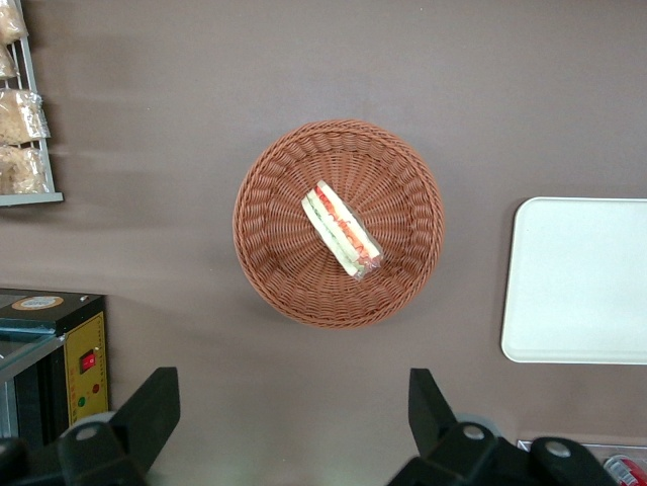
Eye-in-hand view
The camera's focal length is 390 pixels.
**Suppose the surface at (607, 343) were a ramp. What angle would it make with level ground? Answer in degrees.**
0°

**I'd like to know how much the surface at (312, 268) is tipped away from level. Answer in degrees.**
2°

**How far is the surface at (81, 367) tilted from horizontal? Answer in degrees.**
89°

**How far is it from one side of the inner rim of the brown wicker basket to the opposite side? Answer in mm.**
275 mm

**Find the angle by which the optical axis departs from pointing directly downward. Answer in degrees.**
10°

